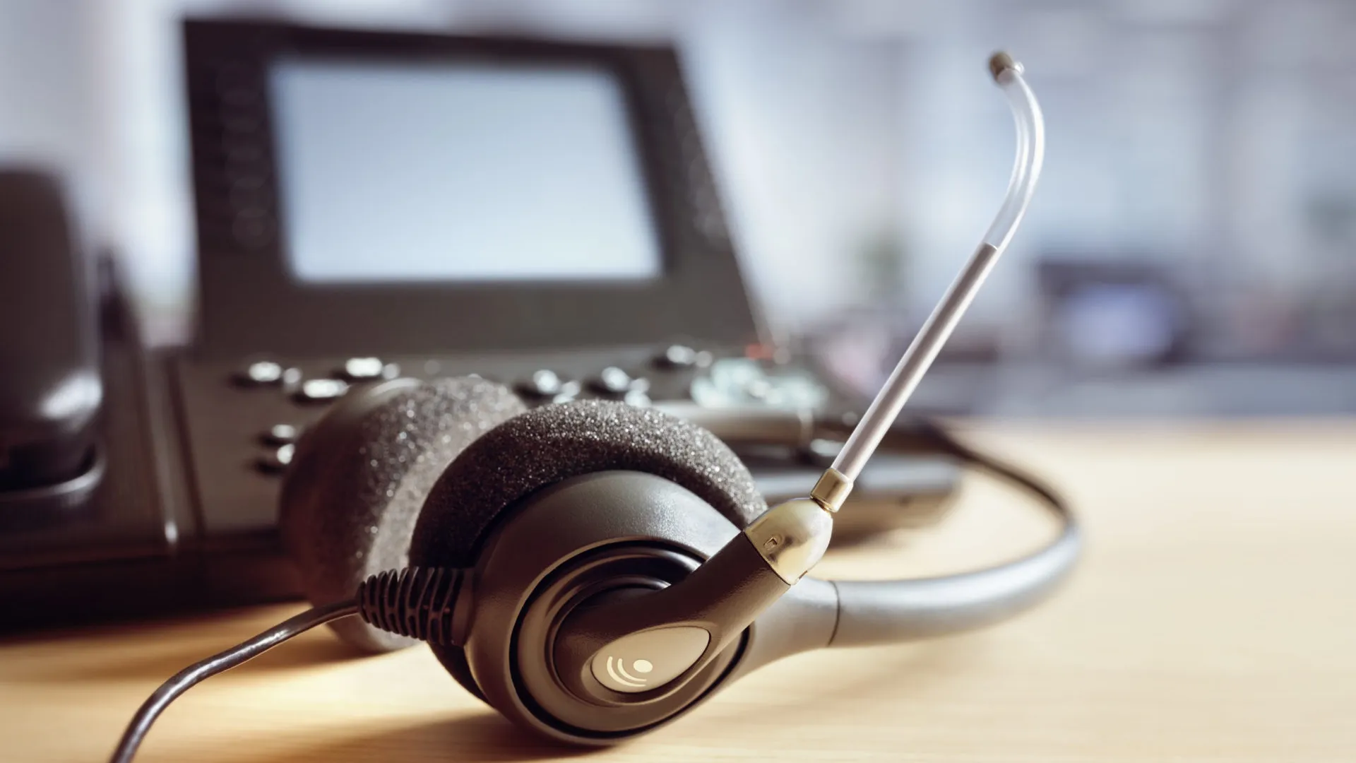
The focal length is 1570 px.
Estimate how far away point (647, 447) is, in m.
0.265
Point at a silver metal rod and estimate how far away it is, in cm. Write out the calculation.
Position in the image: (958, 290)
Opposite edges: (835, 505), (1039, 106)
Size in the image = sqrt((1039 - 835)**2 + (505 - 106)**2) = 448 px
Physical size ~ 7.2 cm
Distance = focal length * physical size / size in the image = 1570 * 7.2 / 448 = 25.2 cm
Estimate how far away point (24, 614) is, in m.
0.324
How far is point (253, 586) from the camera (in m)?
0.343
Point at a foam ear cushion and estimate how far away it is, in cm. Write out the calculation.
Position in the image: (559, 460)
Opposite edges: (415, 525), (713, 436)
Size in the image = sqrt((713 - 415)**2 + (525 - 436)**2) = 311 px
Physical size ~ 5.3 cm
Distance = focal length * physical size / size in the image = 1570 * 5.3 / 311 = 26.8 cm
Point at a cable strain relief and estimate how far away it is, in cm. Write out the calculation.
Position in the image: (418, 603)
Opposite edges: (358, 598), (468, 607)
Size in the image = sqrt((468 - 358)**2 + (607 - 598)**2) = 110 px
Physical size ~ 1.8 cm
Distance = focal length * physical size / size in the image = 1570 * 1.8 / 110 = 25.7 cm
